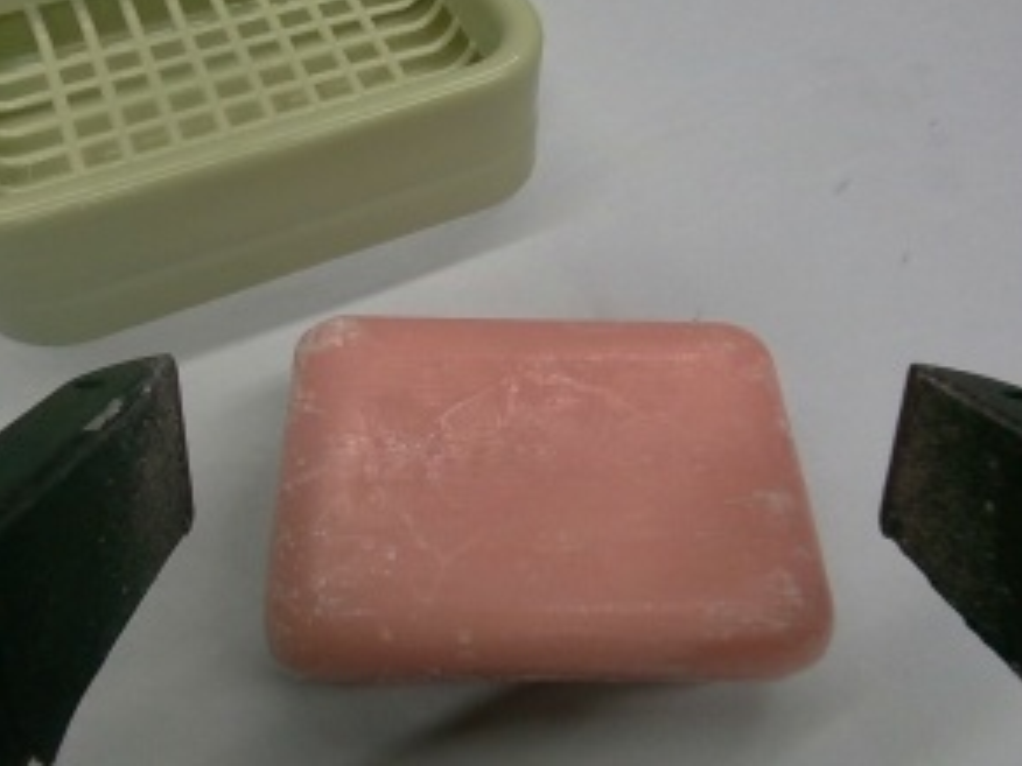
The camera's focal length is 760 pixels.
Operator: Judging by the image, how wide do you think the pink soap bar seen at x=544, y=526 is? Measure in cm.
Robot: About 5.0 cm.
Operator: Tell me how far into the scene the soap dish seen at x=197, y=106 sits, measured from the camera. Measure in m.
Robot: Depth: 0.157 m.
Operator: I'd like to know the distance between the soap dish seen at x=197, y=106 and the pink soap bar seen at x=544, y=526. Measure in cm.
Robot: Approximately 11.3 cm.
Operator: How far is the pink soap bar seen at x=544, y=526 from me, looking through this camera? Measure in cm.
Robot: About 10.1 cm.
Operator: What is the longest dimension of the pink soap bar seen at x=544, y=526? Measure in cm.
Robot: Maybe 7.3 cm.
